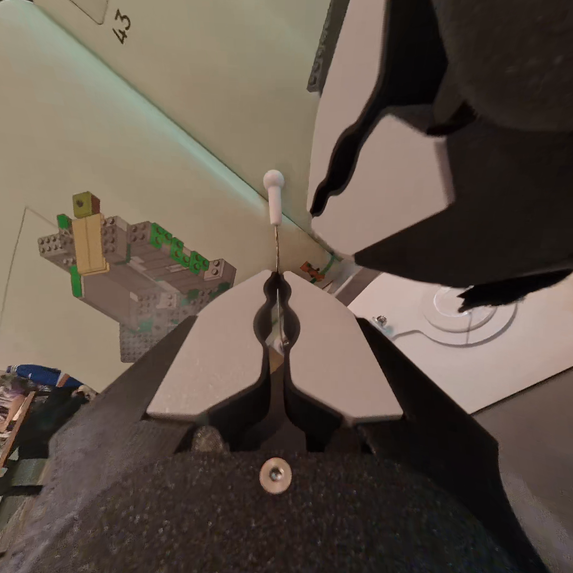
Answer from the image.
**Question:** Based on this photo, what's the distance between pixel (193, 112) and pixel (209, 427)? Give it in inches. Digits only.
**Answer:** 5.2

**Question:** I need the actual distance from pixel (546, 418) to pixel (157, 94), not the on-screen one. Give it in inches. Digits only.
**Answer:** 12.2

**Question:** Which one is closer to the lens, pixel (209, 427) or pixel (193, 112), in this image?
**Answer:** pixel (209, 427)

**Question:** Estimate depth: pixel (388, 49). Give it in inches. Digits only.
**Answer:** 2.3

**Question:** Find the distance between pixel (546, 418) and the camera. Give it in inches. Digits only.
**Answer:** 7.5

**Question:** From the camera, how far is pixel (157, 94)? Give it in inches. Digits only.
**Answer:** 4.7

